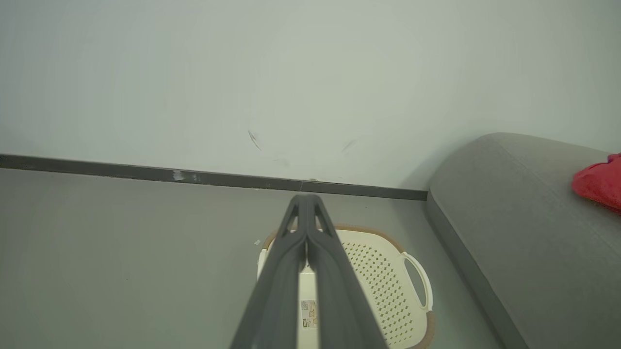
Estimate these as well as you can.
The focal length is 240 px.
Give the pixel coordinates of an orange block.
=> The camera can't see the orange block from here.
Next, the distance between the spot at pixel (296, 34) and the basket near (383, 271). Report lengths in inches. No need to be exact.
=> 20 inches
